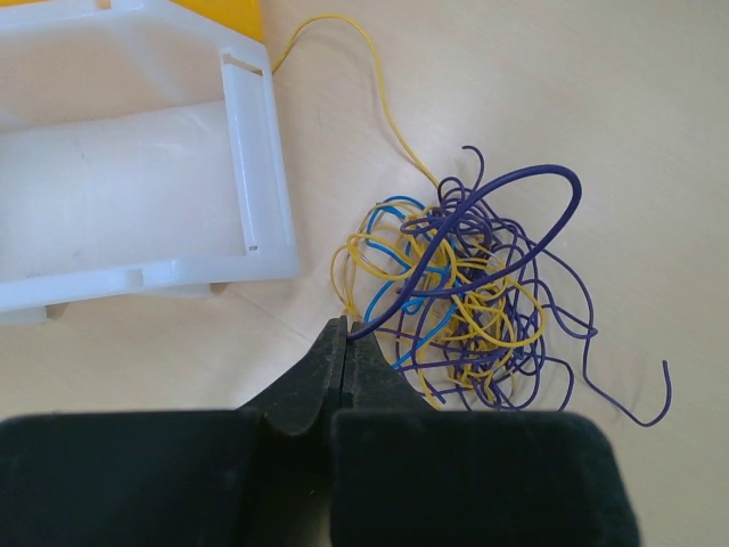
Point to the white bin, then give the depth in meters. <125, 171>, 0.25m
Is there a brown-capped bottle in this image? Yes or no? no
